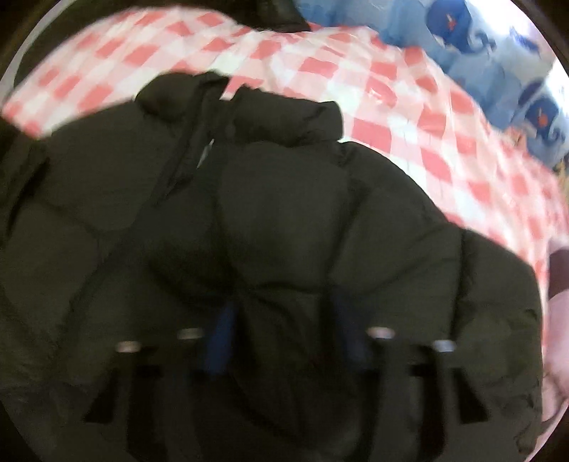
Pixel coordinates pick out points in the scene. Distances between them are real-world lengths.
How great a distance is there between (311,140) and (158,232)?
0.493 ft

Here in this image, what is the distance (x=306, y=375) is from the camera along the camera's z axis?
93 mm

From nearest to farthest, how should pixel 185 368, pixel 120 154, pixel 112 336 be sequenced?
pixel 185 368
pixel 112 336
pixel 120 154

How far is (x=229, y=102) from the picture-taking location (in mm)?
199

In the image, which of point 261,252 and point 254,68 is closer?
point 261,252

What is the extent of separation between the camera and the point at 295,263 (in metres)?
0.117

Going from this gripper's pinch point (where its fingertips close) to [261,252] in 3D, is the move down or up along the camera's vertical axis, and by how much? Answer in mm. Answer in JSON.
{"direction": "up", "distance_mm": 29}

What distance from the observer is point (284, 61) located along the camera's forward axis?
291mm

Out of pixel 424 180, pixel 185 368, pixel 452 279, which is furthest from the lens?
pixel 424 180

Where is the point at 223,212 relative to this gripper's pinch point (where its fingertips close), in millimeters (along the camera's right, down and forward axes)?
(-39, -52, 2)

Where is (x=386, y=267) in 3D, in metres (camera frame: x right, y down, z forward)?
(0.061, 0.017, 0.122)

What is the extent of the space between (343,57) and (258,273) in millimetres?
468

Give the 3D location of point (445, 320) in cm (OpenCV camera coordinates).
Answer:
(10.5, 5.4, 10.8)

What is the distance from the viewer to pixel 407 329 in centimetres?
10.6

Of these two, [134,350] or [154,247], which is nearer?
[134,350]

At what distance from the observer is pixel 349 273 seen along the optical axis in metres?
0.118

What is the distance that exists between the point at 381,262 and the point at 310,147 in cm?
10.9

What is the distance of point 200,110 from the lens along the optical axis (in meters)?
0.188

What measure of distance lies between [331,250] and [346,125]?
0.216 metres

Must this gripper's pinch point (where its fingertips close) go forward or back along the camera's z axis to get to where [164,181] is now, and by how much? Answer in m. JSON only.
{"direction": "forward", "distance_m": 0.038}

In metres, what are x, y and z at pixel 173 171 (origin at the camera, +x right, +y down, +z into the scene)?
(-0.101, -0.061, 0.174)

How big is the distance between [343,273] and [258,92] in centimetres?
20.1

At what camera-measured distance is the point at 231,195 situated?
5.31 inches

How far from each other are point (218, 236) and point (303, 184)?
65 millimetres

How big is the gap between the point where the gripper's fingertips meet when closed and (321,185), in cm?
7.7

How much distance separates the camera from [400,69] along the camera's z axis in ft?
1.087

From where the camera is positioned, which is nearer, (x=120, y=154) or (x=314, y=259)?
(x=314, y=259)
